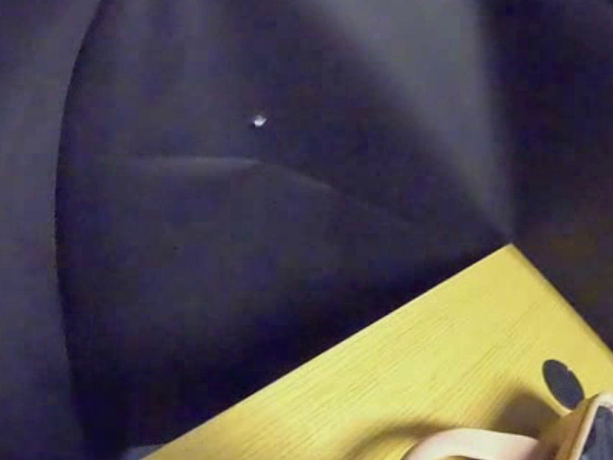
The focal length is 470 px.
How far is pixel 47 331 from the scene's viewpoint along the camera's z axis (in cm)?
41.5

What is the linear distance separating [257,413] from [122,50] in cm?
31.7

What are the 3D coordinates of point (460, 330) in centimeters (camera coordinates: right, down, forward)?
(11.9, 8.6, 33.0)

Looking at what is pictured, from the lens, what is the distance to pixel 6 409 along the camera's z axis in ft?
1.313

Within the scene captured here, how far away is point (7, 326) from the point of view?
1.228 ft

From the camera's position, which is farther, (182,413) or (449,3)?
(182,413)

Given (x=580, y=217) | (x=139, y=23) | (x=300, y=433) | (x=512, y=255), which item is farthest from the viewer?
(x=512, y=255)

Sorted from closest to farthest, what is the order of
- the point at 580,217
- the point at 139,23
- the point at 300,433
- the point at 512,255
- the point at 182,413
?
the point at 300,433
the point at 139,23
the point at 580,217
the point at 512,255
the point at 182,413

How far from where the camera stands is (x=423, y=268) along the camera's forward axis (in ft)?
1.691

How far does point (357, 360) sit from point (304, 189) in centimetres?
24.8

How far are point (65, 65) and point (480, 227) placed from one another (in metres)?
0.445

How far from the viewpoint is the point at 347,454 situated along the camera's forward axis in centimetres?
20.9

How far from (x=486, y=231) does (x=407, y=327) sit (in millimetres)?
230

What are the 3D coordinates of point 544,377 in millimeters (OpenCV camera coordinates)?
(198, 134, 325)

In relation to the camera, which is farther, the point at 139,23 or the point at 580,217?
the point at 580,217

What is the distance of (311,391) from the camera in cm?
23.5

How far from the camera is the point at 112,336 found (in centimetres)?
46.4

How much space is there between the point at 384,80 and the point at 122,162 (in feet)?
0.795

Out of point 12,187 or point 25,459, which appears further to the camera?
point 25,459

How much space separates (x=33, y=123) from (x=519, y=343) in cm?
44.9

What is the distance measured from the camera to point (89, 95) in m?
0.335

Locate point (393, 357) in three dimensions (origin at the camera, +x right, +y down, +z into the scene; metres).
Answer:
(0.055, 0.093, 0.281)

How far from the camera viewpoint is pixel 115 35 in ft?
1.016
